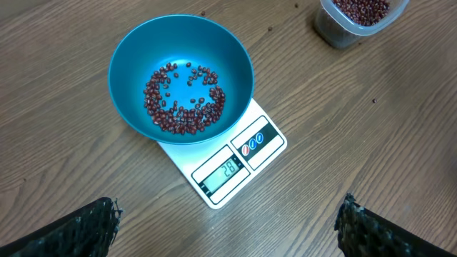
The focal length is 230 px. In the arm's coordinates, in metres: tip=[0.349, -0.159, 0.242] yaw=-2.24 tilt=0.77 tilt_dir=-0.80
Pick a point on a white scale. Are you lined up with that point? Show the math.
White scale: pixel (219, 163)
Where the gripper would land, going straight down: (206, 205)
Offset right in the image ~ 0.017 m
Offset up in the image ~ 0.056 m
Image right, in the arm's axes = (cos(yaw), sin(yaw)) = (cos(-2.24), sin(-2.24)) = (-0.620, -0.784)
Image up, in the arm's axes = (-sin(yaw), cos(yaw)) = (0.784, -0.620)
Move = offset right * image right + offset up * image up = 0.017 * (-0.620, -0.784) + 0.056 * (0.784, -0.620) = (0.033, -0.048) m
Target = tip + move = (0.349, -0.159) + (0.033, -0.048) = (0.382, -0.207) m
Length of the move = sqrt(0.033**2 + (-0.048)**2) = 0.058 m
Lined up (within 0.02 m)? 0.058 >= 0.02, so no
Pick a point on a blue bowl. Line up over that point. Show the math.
Blue bowl: pixel (180, 38)
Where the gripper would land, going straight down: (206, 205)
Offset right in the image ~ -0.045 m
Offset up in the image ~ 0.215 m
Image right, in the arm's axes = (cos(yaw), sin(yaw)) = (cos(-2.24), sin(-2.24)) = (-0.620, -0.784)
Image up, in the arm's axes = (-sin(yaw), cos(yaw)) = (0.784, -0.620)
Move = offset right * image right + offset up * image up = -0.045 * (-0.620, -0.784) + 0.215 * (0.784, -0.620) = (0.196, -0.098) m
Target = tip + move = (0.349, -0.159) + (0.196, -0.098) = (0.545, -0.257) m
Length of the move = sqrt(0.196**2 + (-0.098)**2) = 0.219 m
Lined up to begin with (within 0.02 m)? 0.219 >= 0.02, so no
